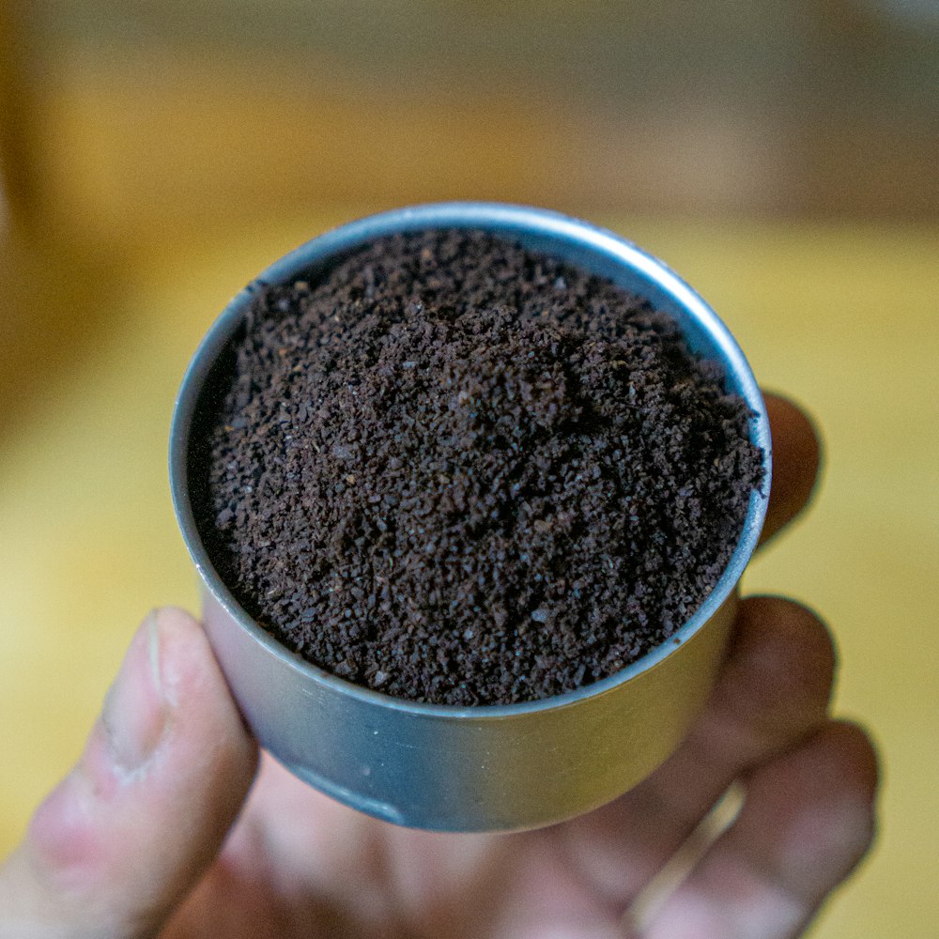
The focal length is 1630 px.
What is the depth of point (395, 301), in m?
0.194
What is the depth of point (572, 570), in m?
0.177
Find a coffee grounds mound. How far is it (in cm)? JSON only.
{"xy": [469, 470], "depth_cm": 17.6}
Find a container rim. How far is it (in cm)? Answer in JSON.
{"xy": [498, 225], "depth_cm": 20.6}
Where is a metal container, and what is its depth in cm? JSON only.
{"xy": [475, 738], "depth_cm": 17.1}
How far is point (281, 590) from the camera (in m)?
0.180
